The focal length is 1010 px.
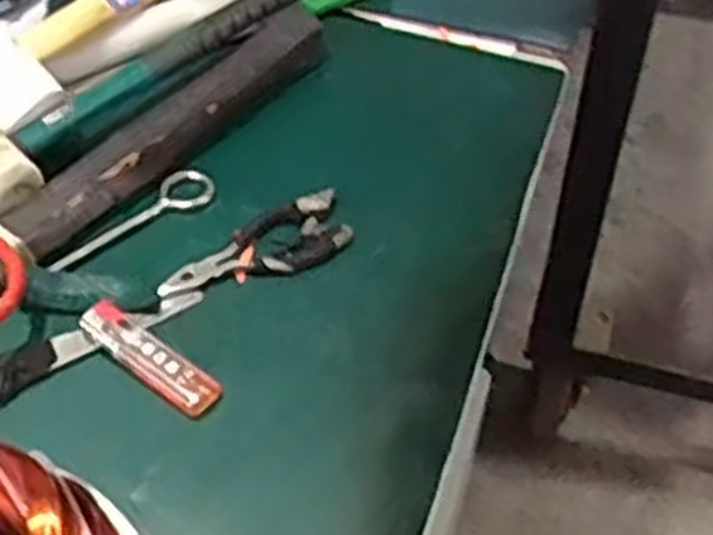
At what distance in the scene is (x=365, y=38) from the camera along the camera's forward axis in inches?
28.20

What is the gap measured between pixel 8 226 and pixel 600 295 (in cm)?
112.8

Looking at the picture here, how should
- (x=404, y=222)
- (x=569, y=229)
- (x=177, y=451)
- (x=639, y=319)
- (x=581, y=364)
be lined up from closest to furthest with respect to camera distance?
(x=177, y=451) → (x=404, y=222) → (x=569, y=229) → (x=581, y=364) → (x=639, y=319)

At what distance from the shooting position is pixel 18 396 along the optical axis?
52.6 centimetres

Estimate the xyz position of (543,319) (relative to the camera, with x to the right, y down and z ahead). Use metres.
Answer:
(0.229, 0.064, 1.229)

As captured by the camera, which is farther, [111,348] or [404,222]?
[404,222]

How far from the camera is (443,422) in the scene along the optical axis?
527 millimetres

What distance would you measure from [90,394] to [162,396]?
0.125ft

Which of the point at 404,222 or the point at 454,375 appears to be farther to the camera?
the point at 404,222

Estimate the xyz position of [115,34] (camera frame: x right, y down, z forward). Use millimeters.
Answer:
(-168, -162, 704)

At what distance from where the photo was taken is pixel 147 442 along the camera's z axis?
0.516 metres

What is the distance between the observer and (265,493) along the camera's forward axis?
0.502 metres

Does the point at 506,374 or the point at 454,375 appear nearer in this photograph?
the point at 454,375

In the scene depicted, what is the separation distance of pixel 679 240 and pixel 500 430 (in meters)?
0.478

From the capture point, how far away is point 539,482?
127.5 centimetres

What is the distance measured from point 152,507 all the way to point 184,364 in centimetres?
7.8

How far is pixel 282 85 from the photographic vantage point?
668 mm

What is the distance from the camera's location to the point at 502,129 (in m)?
0.663

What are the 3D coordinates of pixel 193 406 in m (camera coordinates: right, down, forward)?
(-0.085, 0.073, 0.526)

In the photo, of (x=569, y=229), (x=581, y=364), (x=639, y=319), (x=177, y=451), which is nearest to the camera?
(x=177, y=451)

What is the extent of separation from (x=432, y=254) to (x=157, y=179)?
0.176 meters

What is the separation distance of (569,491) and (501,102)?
74.0cm

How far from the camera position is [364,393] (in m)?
0.532
